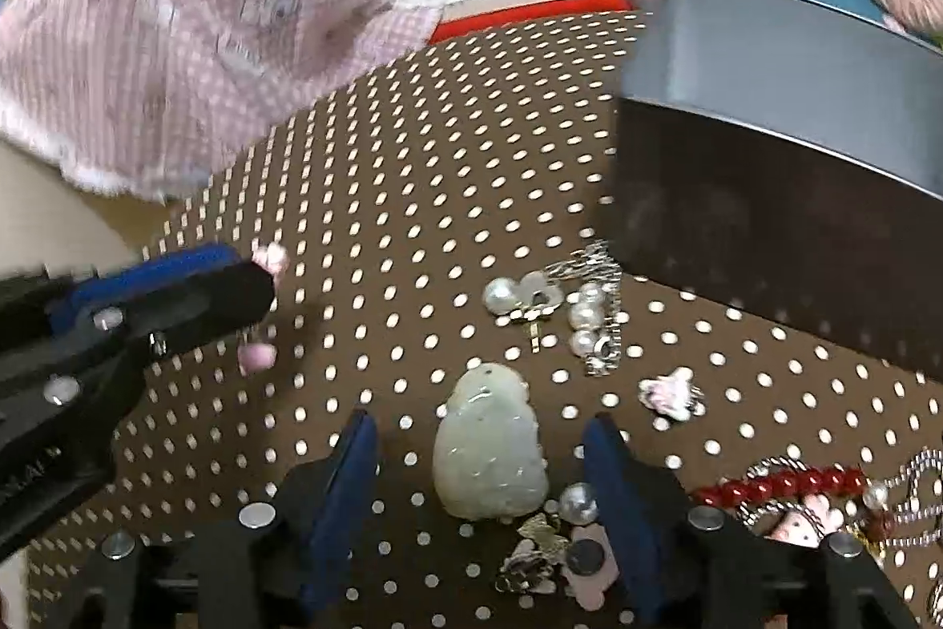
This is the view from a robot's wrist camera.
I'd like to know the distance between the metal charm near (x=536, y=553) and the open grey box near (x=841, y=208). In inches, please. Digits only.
4.5

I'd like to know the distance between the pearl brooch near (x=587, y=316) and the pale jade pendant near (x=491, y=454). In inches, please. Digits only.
2.0

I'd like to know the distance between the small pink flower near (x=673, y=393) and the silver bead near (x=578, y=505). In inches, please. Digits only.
1.6

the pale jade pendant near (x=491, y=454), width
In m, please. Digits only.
0.027

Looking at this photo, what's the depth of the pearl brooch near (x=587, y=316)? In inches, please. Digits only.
5.7

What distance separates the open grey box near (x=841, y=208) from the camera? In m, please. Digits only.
0.091

